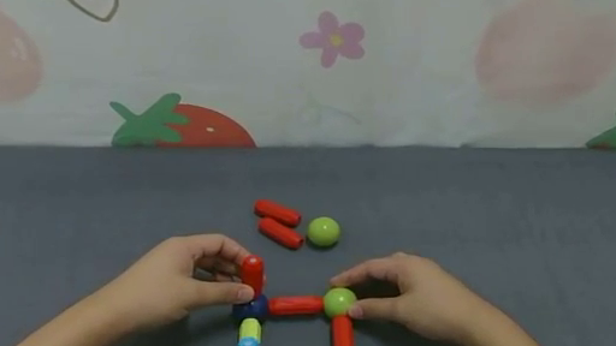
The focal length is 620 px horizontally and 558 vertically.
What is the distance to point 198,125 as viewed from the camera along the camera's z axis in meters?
0.756

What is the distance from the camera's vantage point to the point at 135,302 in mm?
503

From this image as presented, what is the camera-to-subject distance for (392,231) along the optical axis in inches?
27.30

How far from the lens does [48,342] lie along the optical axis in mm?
465

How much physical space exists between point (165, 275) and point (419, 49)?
0.380 metres

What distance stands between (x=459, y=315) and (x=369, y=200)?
25.0 centimetres

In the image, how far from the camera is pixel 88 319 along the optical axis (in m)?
0.481

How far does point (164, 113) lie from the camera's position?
740 millimetres

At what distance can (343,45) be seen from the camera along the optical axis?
2.227 ft

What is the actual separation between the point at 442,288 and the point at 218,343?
0.219 metres

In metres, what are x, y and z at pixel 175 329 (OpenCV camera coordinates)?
(-0.123, 0.164, 0.588)

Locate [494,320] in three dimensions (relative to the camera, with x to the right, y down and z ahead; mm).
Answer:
(158, 139, 504)

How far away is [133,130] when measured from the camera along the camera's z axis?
0.760m

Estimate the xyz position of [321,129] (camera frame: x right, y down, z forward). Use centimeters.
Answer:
(1.9, -6.0, 78.0)

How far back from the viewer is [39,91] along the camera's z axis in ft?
2.356
